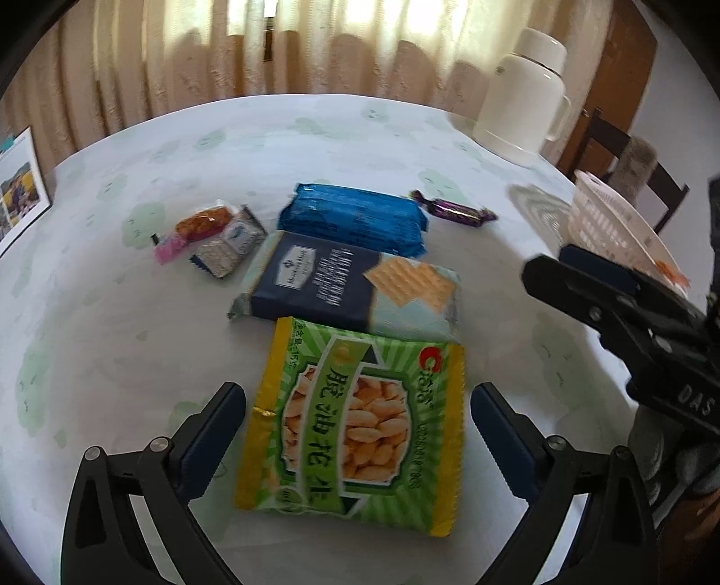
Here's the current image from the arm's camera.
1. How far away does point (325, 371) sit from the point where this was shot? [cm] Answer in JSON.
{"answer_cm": 11.2}
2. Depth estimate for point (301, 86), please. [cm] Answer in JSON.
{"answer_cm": 59.8}
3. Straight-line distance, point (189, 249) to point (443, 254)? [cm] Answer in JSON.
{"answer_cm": 17.7}
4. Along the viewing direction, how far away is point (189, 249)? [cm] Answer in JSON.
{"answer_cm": 16.0}
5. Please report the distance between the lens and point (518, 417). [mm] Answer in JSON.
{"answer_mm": 79}
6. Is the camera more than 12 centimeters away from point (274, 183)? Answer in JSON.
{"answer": true}
